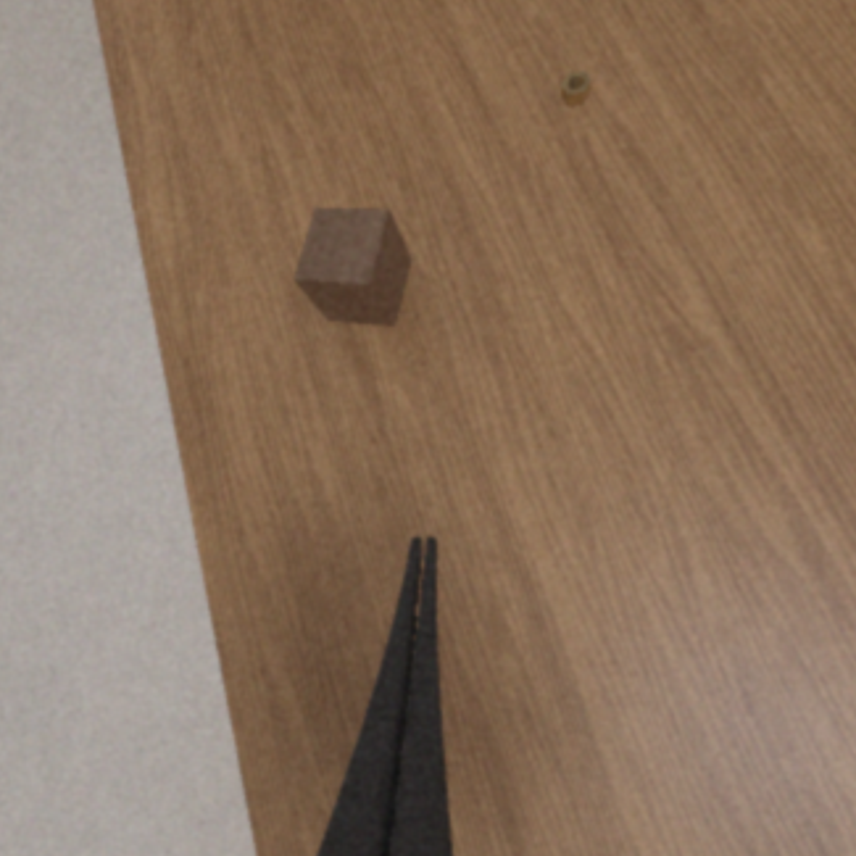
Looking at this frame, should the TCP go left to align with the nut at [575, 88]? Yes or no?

No

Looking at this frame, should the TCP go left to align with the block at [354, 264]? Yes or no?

Yes

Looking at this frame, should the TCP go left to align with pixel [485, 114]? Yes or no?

No

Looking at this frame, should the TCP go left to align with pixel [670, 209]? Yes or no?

No

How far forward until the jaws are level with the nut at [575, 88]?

9 inches

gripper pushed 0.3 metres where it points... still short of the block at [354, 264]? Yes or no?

No

